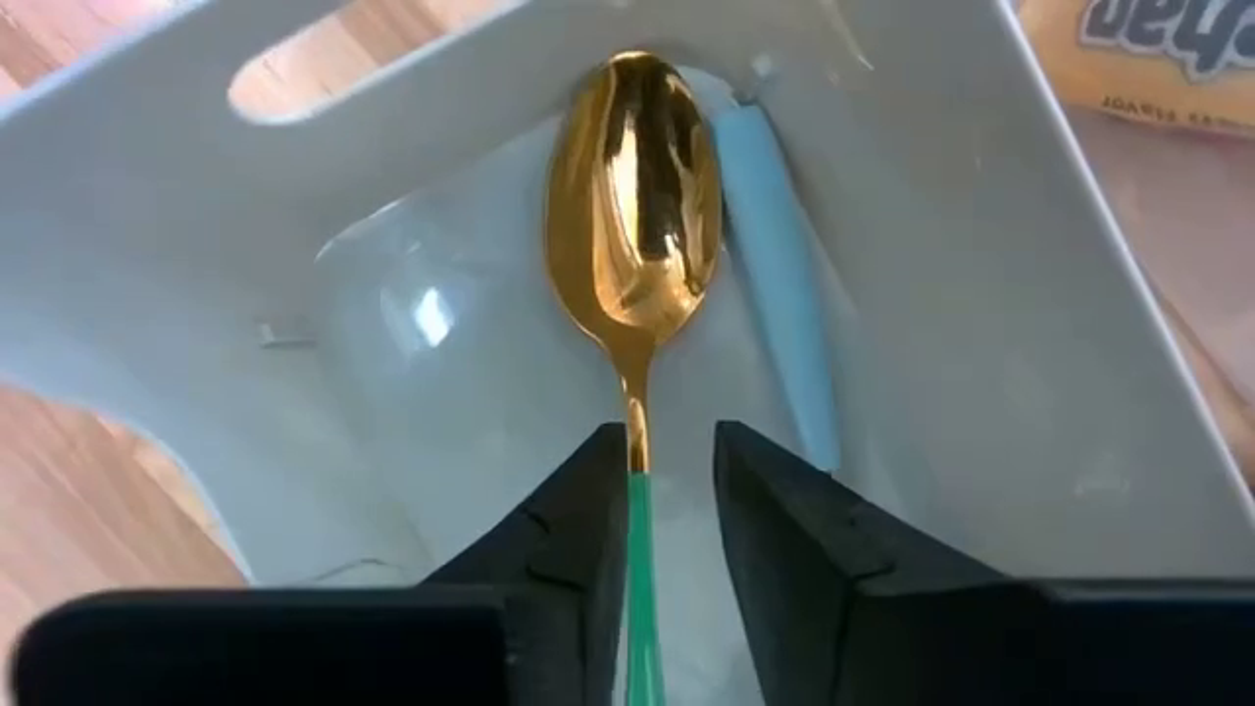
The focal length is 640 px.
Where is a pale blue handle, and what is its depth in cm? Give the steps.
Pixel: (771, 265)
Opposite edges: (749, 296), (816, 280)
Size in the image = sqrt((816 - 749)^2 + (296 - 280)^2) = 69 px
Actual size ≈ 1.7 cm
Depth = focal length * actual size / size in the image = 640 * 1.7 / 69 = 15.8 cm
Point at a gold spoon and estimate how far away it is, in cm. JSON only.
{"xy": [636, 197], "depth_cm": 13.9}
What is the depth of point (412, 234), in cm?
16.0
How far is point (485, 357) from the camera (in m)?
0.162
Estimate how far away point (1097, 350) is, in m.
0.094
